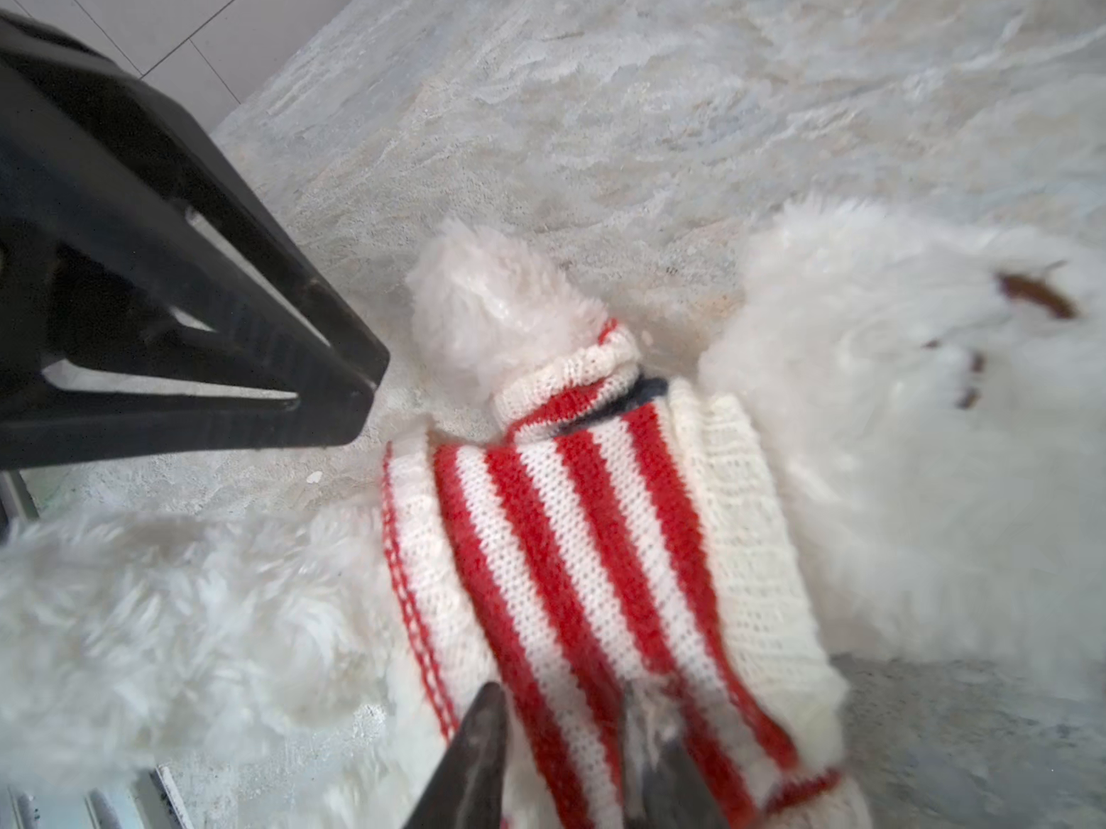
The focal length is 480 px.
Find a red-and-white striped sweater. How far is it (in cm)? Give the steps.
Location: (590, 555)
Edge pixels: (419, 669), (787, 538)
Apparent size = √((787 - 419)² + (669 - 538)²) = 391 px
Real size ≈ 8.4 cm
Distance from the camera = focal length × real size / apparent size = 480 × 8.4 / 391 = 10.3 cm
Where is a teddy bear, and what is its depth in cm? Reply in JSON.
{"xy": [941, 454], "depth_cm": 10.0}
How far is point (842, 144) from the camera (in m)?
0.255
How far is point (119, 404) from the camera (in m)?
0.094
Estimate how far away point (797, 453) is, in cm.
10.9
